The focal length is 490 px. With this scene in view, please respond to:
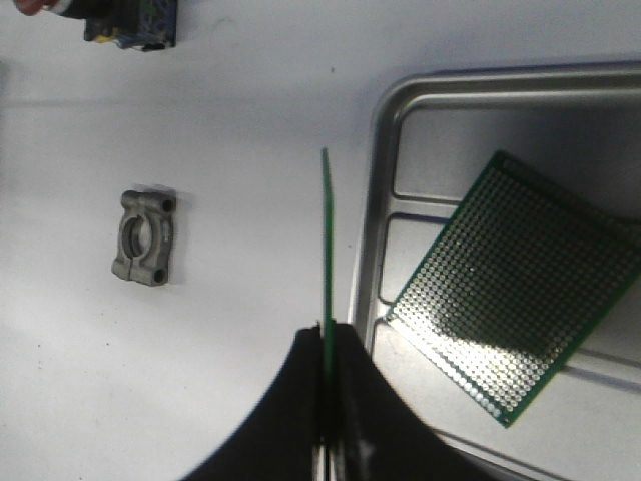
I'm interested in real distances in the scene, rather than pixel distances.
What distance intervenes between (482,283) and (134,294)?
21.6 cm

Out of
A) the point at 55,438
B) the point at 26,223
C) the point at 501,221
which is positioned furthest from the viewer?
the point at 26,223

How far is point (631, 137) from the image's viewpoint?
154mm

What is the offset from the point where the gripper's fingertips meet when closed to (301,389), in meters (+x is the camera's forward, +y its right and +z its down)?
(-0.032, -0.006, -0.004)

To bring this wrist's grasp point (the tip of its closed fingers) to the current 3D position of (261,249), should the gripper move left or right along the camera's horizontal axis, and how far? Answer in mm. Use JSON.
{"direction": "left", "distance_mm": 31}

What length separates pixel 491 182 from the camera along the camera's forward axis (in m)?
0.18

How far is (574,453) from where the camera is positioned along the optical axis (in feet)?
0.54

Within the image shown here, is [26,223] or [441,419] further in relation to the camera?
[26,223]

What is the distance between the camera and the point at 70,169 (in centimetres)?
35.0

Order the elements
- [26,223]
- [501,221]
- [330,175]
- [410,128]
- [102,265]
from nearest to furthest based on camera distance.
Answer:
[501,221] → [410,128] → [330,175] → [102,265] → [26,223]

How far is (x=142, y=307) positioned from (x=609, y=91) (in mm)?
262

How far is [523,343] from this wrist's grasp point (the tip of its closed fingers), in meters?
0.09

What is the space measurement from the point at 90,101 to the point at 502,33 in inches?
10.64

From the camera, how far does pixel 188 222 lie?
0.913 ft

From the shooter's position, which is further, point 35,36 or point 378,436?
point 35,36

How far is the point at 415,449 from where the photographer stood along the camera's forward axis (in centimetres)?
6.7

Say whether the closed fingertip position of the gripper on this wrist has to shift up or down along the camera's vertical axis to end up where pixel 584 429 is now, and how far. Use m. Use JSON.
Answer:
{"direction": "down", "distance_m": 0.033}

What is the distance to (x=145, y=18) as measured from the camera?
10.55 inches

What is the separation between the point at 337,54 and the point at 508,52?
7.5cm

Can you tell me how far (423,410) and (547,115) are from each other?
0.387 feet

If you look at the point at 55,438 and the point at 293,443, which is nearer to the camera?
the point at 293,443

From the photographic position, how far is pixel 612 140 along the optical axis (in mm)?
157

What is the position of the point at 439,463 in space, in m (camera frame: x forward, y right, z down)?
(0.064, 0.016, 0.030)

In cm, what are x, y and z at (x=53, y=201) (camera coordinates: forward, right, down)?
(36.4, -19.3, -2.0)

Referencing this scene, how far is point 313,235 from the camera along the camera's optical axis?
22.8 centimetres

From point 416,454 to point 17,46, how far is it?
0.45 meters

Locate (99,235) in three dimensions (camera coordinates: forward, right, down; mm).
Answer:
(330, -145, 5)
